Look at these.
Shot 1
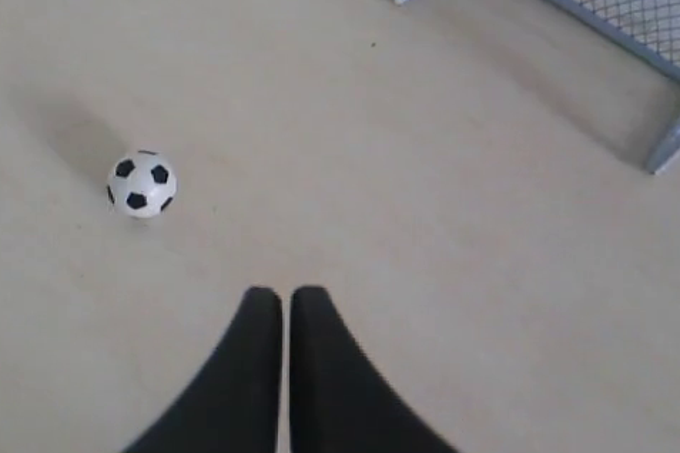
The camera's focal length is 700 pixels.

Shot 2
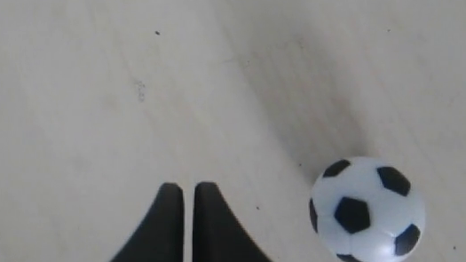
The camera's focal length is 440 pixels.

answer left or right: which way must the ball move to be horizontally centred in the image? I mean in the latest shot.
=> Left.
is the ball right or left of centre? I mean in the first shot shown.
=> Left.
